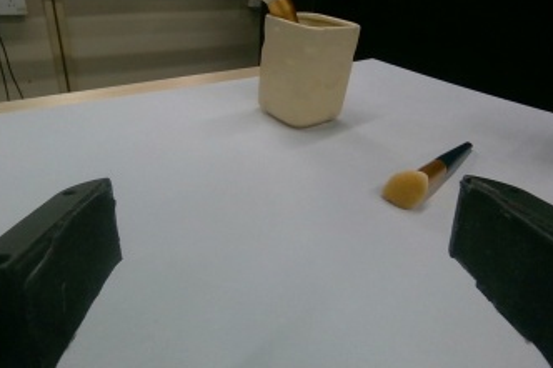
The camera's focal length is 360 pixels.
Would it be false to say the cream square cup @ [310, 45] is to the left of the small brush @ [410, 185] from the camera's view?
no

Taking horizontal pixel position as a number rising toward the right, does the small brush @ [410, 185] score higher than the cream square cup @ [310, 45]?
yes

